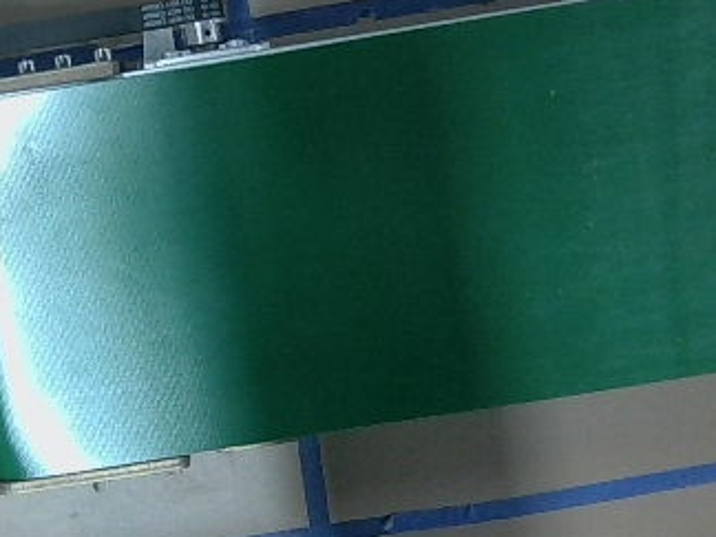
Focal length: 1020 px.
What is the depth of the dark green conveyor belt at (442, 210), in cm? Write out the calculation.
True size: about 14.6 cm
Edges: (414, 30), (474, 407)
Apparent size = sqrt((474 - 414)^2 + (407 - 30)^2) = 382 px
Distance from the camera = focal length * true size / apparent size = 1020 * 14.6 / 382 = 39.0 cm
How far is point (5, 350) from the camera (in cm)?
39.4
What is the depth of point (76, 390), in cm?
39.7
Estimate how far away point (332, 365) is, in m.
0.395
